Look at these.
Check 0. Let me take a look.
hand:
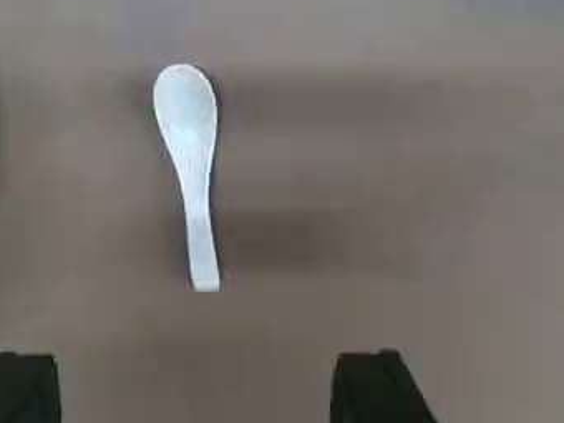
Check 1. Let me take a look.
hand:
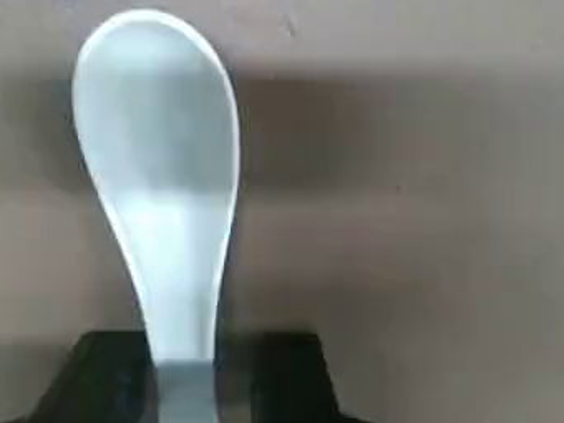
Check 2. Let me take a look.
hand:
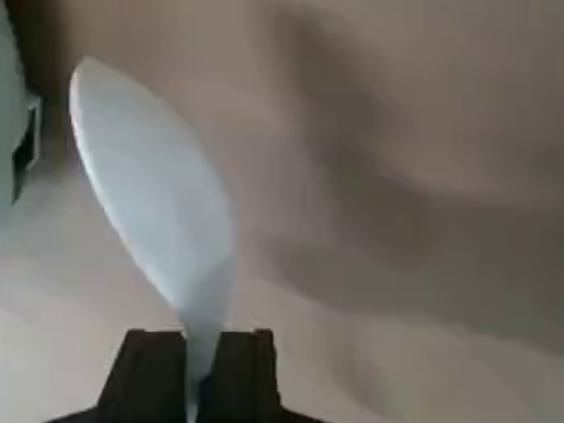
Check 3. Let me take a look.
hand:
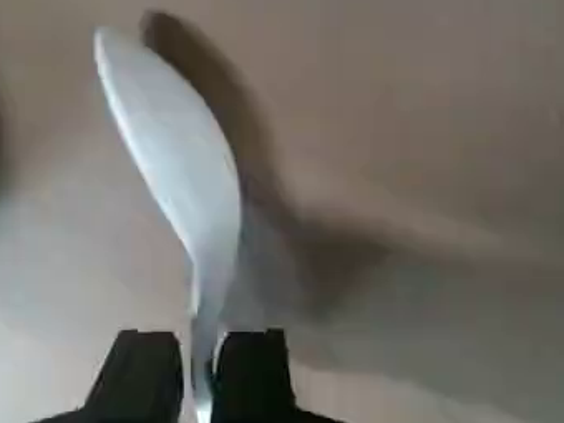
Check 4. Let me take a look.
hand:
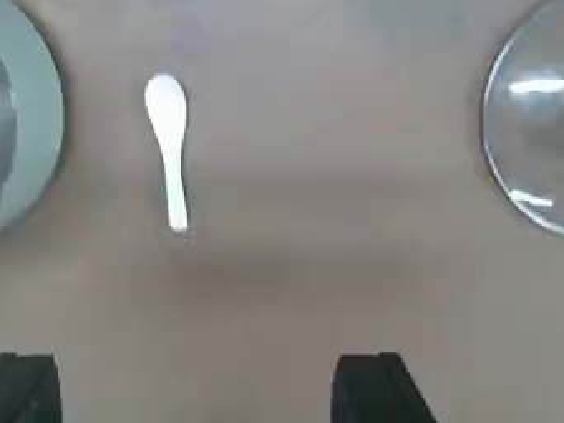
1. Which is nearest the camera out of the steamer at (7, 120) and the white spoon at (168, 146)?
steamer
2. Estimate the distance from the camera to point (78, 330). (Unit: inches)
24.9
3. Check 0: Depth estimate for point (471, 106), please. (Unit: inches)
15.2
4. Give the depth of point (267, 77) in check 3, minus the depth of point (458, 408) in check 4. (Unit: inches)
-21.5
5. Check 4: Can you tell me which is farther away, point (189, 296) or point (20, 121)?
point (189, 296)
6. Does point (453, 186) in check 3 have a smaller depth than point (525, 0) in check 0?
Yep
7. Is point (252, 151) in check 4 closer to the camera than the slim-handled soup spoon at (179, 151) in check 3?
Nope
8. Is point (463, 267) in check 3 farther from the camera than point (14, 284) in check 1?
Nope
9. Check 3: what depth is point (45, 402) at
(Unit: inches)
13.4
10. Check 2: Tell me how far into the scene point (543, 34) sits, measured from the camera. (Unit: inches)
4.8
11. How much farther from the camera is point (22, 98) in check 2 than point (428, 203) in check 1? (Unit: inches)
1.4
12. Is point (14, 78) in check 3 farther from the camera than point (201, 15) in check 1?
Yep
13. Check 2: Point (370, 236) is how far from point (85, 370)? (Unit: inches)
9.3
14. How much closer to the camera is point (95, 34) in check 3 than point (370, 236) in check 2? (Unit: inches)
1.5
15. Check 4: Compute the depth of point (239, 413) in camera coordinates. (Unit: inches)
26.0
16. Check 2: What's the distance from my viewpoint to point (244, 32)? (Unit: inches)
6.2
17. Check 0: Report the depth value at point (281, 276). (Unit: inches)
16.5
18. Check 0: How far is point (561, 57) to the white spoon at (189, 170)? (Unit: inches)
9.0
